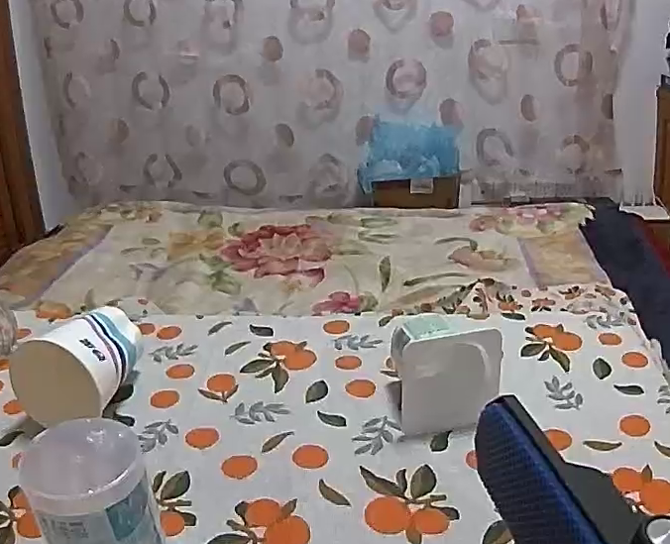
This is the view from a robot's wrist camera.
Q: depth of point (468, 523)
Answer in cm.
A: 29 cm
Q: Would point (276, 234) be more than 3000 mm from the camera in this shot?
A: No
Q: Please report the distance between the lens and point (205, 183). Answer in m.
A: 2.32 m
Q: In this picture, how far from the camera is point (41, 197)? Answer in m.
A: 2.36 m
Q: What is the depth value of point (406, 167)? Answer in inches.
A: 83 in
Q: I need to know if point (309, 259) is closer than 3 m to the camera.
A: Yes
